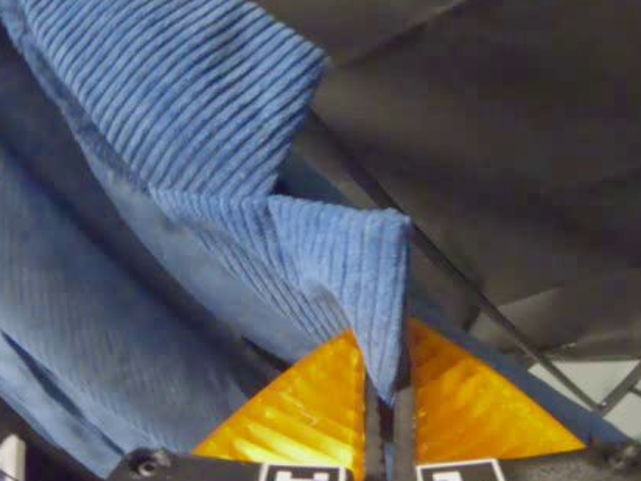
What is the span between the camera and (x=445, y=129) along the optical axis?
0.64 meters

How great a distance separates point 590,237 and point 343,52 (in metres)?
0.49

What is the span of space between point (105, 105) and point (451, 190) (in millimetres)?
669

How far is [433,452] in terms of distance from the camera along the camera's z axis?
0.281ft

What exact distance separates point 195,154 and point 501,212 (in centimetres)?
67.8

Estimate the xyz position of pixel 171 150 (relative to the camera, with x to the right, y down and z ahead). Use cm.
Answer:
(-3.7, -2.4, 11.7)

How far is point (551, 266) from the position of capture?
78.8 centimetres

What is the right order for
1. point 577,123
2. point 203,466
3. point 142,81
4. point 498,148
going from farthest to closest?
point 498,148 > point 577,123 > point 142,81 > point 203,466

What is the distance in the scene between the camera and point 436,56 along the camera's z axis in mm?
554

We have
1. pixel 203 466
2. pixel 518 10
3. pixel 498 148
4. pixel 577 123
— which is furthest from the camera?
pixel 498 148

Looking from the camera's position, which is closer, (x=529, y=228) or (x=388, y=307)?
(x=388, y=307)

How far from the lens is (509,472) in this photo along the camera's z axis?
0.232ft

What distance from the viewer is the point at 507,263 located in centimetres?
82.1

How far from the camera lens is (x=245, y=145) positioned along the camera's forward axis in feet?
0.38

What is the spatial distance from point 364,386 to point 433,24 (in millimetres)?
534

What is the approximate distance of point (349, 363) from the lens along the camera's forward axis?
0.12 m

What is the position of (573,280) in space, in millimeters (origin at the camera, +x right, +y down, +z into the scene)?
(439, 101, 803)

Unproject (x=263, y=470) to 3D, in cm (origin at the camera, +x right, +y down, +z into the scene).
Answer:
(-1.1, 4.5, 7.6)

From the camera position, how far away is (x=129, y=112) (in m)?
0.11

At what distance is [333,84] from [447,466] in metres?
0.66

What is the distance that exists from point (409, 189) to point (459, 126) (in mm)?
171

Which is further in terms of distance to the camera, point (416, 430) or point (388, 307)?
point (388, 307)

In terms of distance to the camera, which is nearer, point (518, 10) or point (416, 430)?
point (416, 430)
